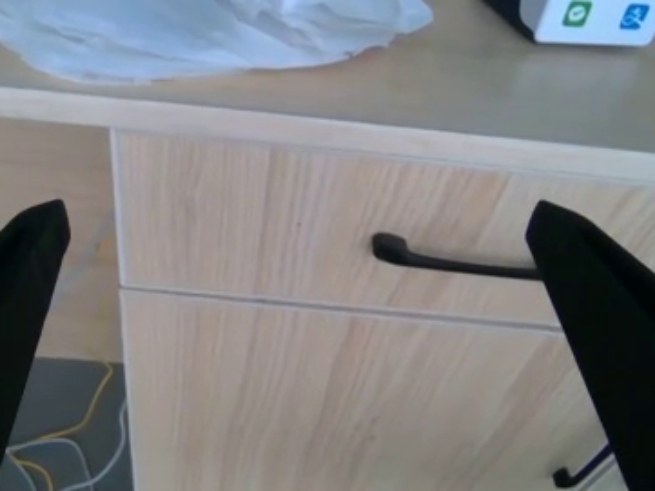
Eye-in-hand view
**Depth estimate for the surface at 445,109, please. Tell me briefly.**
334 mm from the camera.

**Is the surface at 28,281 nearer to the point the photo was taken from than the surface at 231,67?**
yes

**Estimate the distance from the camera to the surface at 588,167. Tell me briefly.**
Somewhere near 334 mm.

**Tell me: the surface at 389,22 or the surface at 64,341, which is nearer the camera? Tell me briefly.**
Closer: the surface at 389,22

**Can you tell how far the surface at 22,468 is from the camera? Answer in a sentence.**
The camera is 1052 mm from the surface at 22,468.

